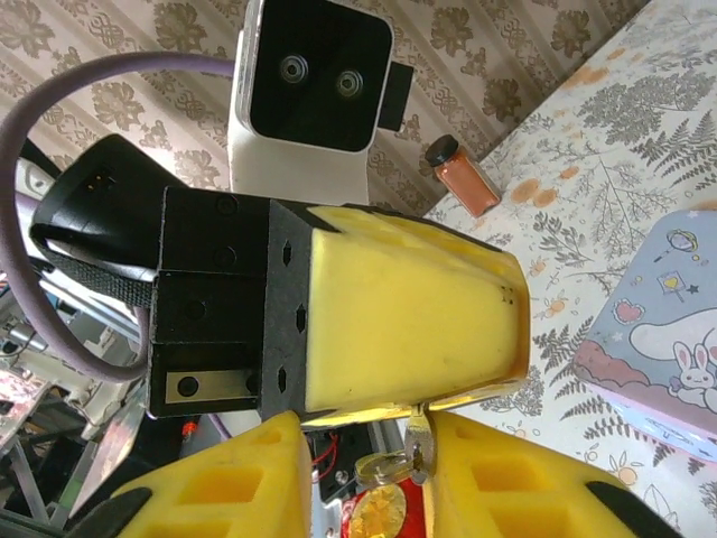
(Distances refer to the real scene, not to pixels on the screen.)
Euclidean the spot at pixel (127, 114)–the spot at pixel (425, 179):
47.2 cm.
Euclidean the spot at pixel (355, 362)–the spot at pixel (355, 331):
0.5 cm.
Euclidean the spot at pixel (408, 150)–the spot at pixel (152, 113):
39.5 cm.
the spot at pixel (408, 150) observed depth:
72.1 cm.
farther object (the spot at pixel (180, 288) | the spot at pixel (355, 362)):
The spot at pixel (180, 288).
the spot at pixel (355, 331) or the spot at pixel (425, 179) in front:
The spot at pixel (355, 331).
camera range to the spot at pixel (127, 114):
63.7 cm.
